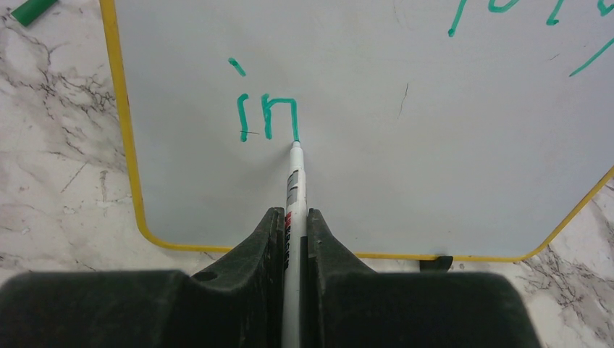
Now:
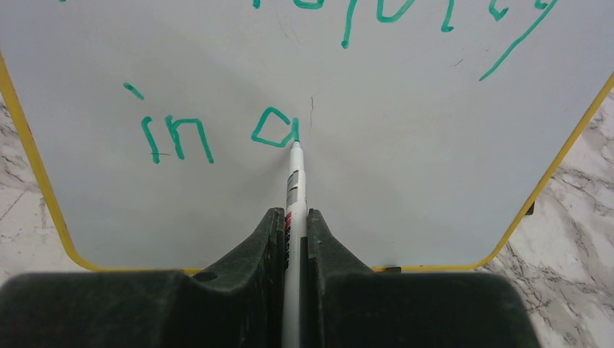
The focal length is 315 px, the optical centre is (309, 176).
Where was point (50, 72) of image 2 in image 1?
[159, 44]
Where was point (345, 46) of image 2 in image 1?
[450, 34]
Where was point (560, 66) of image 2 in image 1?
out of view
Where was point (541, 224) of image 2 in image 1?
[576, 222]
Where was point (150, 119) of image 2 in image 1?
[246, 96]
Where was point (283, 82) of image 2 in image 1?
[383, 67]
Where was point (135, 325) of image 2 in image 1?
on the gripper
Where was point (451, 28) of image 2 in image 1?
[556, 22]
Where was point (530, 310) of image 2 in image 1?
on the gripper
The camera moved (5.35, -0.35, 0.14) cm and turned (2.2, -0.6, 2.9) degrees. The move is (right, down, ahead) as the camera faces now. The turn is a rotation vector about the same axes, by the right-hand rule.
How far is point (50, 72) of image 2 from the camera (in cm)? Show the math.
Match in image 1: (159, 44)
Lens distortion: small
Corrected for the turn = (159, 44) rotated by (-2.2, 0.6, -2.9) degrees = (159, 66)
Shift in x = 159 - 50 = 109 px
Pixels from centre = 159 - 309 = -150 px
Depth = (focal length × move right - pixels from centre × move ahead) / shift = (315 × 5.35 - (-150) × 0.14) / 109 = (1685.25 - (-21)) / 109 = 1706.25 / 109 = 15.7 cm
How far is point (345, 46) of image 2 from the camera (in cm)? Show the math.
Match in image 1: (450, 34)
Lens distortion: small
Corrected for the turn = (450, 34) rotated by (-2.2, 0.6, -2.9) degrees = (445, 41)
Shift in x = 445 - 345 = 100 px
Pixels from centre = 445 - 309 = 136 px
Depth = (focal length × move right - pixels from centre × move ahead) / shift = (315 × 5.35 - 136 × 0.14) / 100 = (1685.25 - 19.04) / 100 = 1666.21 / 100 = 16.7 cm
